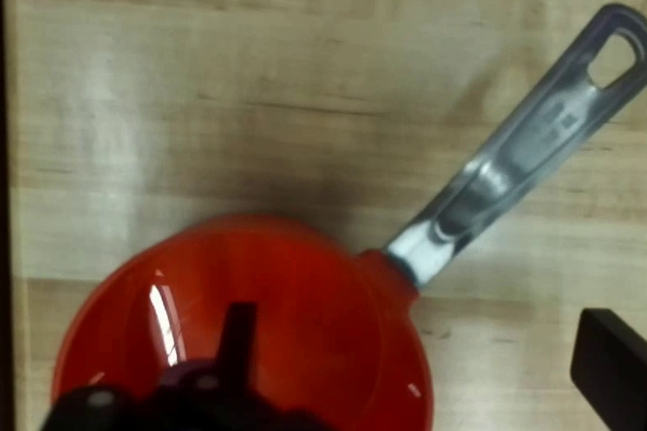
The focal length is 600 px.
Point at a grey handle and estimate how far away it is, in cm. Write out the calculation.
Pixel: (566, 107)
Opposite edges: (501, 125), (553, 172)
Size in the image = √((553 − 501)² + (172 − 125)²) = 70 px
True size ≈ 1.6 cm
Depth = focal length × true size / size in the image = 600 × 1.6 / 70 = 13.7 cm
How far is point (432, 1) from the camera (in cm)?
17.0
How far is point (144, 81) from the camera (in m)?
0.172
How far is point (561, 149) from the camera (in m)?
0.138
